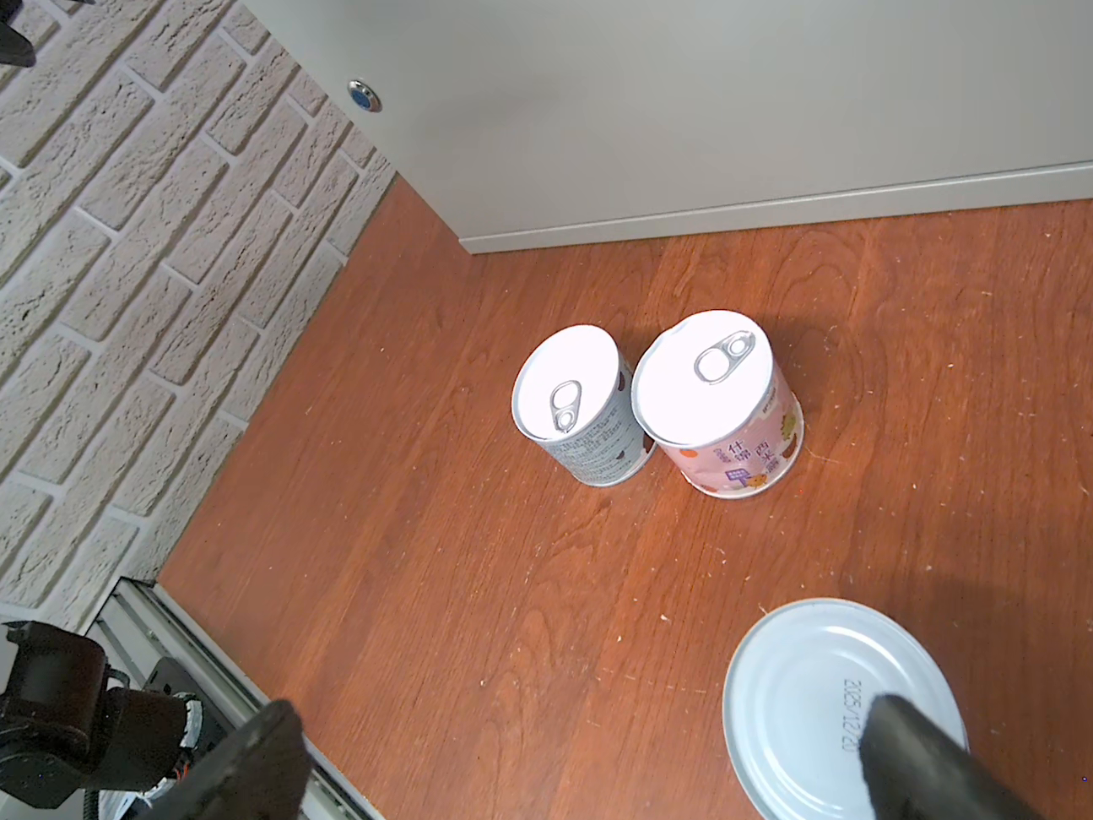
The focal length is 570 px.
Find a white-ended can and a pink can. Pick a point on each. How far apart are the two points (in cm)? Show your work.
White-ended can: at (572, 387), depth: about 33.7 cm
Pink can: at (712, 401), depth: about 27.9 cm
Gap in the image plane: about 7.0 cm
Depth gap = 33.7 - 27.9 = 5.8 cm
Straight-line distance = sqrt(gap in the image plane^2 + depth gap^2) = sqrt(7.0^2 + 5.8^2) = 9.1 cm
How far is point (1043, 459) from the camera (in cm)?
24.6
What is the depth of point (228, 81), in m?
0.722
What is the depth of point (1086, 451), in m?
0.239
